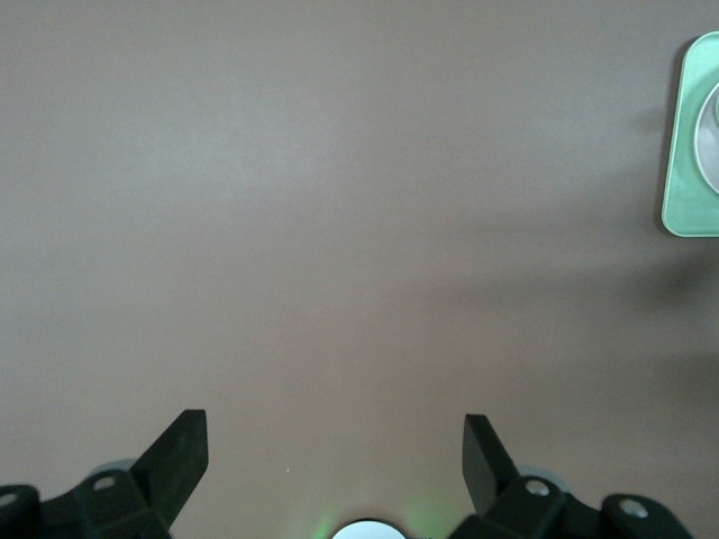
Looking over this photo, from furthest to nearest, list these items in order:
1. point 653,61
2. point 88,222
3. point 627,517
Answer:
point 88,222 > point 653,61 > point 627,517

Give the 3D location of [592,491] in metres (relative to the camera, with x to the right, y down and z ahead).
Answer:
(0.376, 0.356, 0.707)

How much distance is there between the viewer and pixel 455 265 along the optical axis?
2.109 feet

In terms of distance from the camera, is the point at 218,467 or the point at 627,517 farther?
the point at 218,467

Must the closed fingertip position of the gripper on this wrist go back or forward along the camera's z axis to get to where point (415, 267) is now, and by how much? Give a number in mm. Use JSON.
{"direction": "forward", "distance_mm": 481}

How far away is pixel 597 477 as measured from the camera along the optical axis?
70.2 cm

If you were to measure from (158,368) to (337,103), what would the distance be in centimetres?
49.1

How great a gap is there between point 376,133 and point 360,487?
1.854 ft

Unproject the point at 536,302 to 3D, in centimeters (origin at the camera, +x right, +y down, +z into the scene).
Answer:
(25.9, 4.2, 65.0)

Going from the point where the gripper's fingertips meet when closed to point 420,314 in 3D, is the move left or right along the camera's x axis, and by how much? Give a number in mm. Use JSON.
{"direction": "right", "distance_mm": 97}

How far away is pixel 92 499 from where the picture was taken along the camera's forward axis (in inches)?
3.89

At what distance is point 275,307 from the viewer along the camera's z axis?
66.4 cm

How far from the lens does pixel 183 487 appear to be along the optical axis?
13.2 cm

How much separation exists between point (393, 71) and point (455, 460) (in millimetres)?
602

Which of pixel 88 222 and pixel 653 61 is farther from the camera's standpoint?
pixel 88 222

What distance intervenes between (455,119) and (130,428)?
0.703 m

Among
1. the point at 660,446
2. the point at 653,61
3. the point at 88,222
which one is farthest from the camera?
the point at 660,446

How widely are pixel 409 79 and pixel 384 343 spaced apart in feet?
1.252

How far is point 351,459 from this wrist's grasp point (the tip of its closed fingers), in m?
0.598

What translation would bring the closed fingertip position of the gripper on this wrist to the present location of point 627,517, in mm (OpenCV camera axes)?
(67, -10, -71)

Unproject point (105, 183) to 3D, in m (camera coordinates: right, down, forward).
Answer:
(-0.379, -0.133, 0.634)

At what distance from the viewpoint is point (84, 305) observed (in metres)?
0.673

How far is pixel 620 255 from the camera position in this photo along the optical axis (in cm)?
63.3

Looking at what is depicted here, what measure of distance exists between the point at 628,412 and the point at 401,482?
0.378 metres

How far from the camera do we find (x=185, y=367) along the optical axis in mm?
688

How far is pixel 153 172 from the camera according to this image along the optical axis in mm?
629
